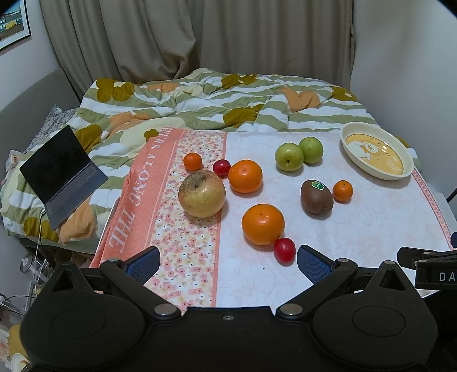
Looking at the yellow apple, how wide is it? Answer: The yellow apple has a width of 70 millimeters.
Which is more close to camera, the rumpled flowered quilt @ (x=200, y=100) or the open laptop? Answer: The rumpled flowered quilt and the open laptop differ in depth, and the closer of them is the open laptop.
Can you tell how far the cherry tomato is from the camera? Answer: The estimated depth of the cherry tomato from the camera is 383 millimeters.
